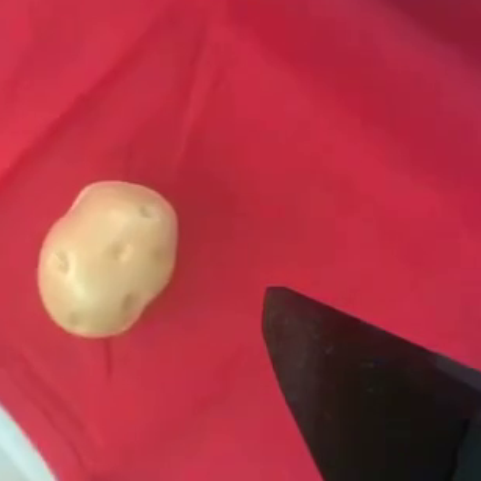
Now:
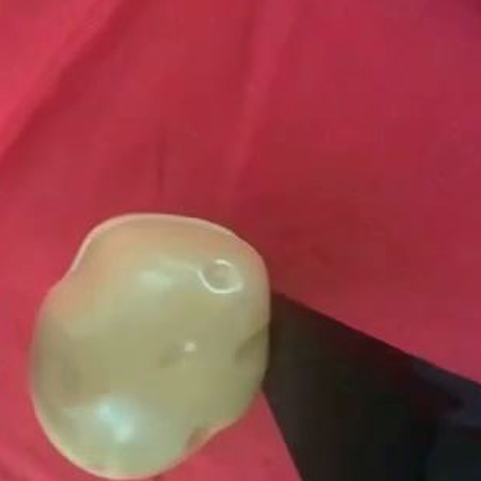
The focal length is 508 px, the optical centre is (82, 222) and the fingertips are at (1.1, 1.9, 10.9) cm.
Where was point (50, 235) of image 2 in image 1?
[59, 190]
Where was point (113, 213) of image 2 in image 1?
[96, 180]
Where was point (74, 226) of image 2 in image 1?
[74, 186]
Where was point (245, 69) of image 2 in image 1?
[183, 109]
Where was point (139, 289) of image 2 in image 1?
[103, 217]
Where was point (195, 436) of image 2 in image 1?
[127, 301]
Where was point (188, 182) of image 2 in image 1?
[144, 168]
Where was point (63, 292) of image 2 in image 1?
[62, 222]
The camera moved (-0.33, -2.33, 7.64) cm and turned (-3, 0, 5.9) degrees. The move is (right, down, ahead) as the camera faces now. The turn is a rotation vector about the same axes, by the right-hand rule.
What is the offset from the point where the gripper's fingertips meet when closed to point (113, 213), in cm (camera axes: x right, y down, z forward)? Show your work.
Match in image 1: (96, 180)
Lens distortion: small
With the camera's turn undone = (96, 180) rotated by (3, 0, -5.9) degrees = (90, 152)
Disparity in y = 152 - 213 = -61 px
Pixels from centre = 152 - 222 = -70 px
Depth = (focal length * move down - pixels from centre * move ahead) / disparity = (508 * (-2.33) - (-70) * 7.64) / (-61) = (-1183.64 - (-534.8)) / (-61) = -648.84 / (-61) = 10.6 cm
Right of the camera = (x - centre x) * depth / focal length = (113 - 82) * 10.6 / 508 = 0.6 cm
Down from the camera = (y - centre y) * depth / focal length = (213 - 222) * 10.6 / 508 = -0.2 cm
Offset = (right, down, depth) - fingertips = (0.6, -0.2, 10.6) - (1.1, 1.9, 10.9) = (-0.5, -2.1, -0.3) cm
Would the fingertips close on that exact spot? no
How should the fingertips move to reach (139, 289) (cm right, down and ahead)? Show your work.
Match in image 1: (103, 217)
Lens distortion: small
With the camera's turn undone = (103, 217) rotated by (3, 0, -5.9) degrees = (101, 188)
Disparity in y = 188 - 289 = -101 px
Pixels from centre = 188 - 222 = -34 px
Depth = (focal length * move down - pixels from centre * move ahead) / disparity = (508 * (-2.33) - (-34) * 7.64) / (-101) = (-1183.64 - (-259.76)) / (-101) = -923.88 / (-101) = 9.1 cm
Right of the camera = (x - centre x) * depth / focal length = (139 - 82) * 9.1 / 508 = 1.0 cm
Down from the camera = (y - centre y) * depth / focal length = (289 - 222) * 9.1 / 508 = 1.2 cm
Offset = (right, down, depth) - fingertips = (1.0, 1.2, 9.1) - (1.1, 1.9, 10.9) = (-0.1, -0.7, -1.8) cm
Would the fingertips close on that exact spot? maybe
